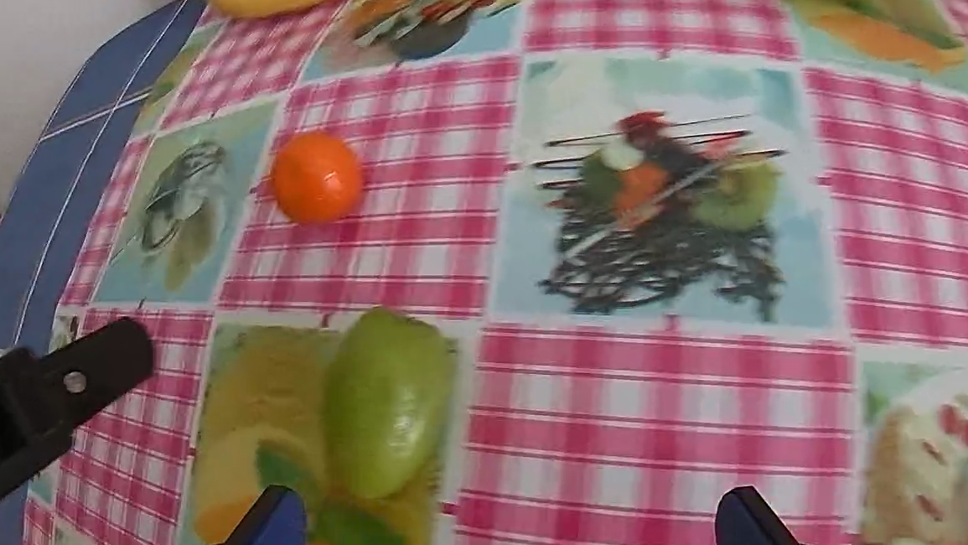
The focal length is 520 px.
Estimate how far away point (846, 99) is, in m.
0.162
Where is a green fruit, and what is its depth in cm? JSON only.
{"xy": [390, 374], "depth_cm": 13.8}
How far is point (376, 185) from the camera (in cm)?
19.9
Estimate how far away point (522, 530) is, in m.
0.148
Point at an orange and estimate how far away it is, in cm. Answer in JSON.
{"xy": [316, 170], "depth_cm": 17.4}
